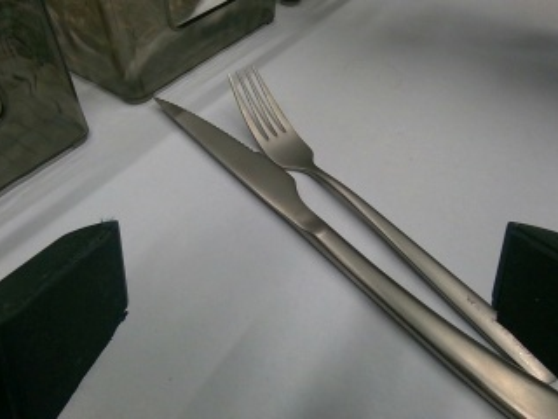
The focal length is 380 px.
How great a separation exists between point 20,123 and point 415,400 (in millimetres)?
194

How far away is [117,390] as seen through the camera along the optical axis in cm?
12.4

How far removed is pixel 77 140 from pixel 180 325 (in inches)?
4.59

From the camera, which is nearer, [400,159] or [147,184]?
[147,184]

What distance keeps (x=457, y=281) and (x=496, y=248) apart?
3.1 centimetres

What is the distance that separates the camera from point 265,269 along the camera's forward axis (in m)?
0.157

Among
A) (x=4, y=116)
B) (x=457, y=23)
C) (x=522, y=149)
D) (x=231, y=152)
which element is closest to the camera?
(x=4, y=116)

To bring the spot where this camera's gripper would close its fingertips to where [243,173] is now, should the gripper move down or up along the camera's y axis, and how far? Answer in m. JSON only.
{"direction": "up", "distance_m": 0.024}

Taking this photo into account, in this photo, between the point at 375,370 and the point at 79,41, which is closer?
the point at 375,370

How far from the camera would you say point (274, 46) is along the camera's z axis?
0.902 feet

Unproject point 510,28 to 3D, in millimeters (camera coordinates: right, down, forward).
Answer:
(198, -155, 324)

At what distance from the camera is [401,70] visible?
0.875ft

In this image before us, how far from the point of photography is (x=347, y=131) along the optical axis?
21.8 centimetres

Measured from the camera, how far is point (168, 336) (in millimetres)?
137

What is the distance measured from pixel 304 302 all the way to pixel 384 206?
6.6 cm

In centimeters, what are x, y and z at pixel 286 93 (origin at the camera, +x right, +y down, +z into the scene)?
(0.5, -7.3, 23.8)

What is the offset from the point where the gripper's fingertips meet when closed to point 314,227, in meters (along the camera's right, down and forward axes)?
(0.007, 0.002, 0.054)

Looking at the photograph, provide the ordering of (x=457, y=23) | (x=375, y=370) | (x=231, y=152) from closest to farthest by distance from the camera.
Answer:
(x=375, y=370) → (x=231, y=152) → (x=457, y=23)

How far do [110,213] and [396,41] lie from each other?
0.812 ft

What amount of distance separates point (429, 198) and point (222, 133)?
11.3cm

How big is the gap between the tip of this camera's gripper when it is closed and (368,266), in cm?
5.5

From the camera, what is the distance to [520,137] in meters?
0.228

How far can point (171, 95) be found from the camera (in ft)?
0.748

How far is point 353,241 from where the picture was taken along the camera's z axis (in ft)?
0.556

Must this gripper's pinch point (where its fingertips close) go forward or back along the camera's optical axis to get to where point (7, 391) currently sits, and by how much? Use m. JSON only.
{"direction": "back", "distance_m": 0.058}

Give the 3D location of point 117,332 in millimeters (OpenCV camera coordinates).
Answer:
(-59, 45, 136)

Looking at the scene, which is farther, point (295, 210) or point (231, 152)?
point (231, 152)
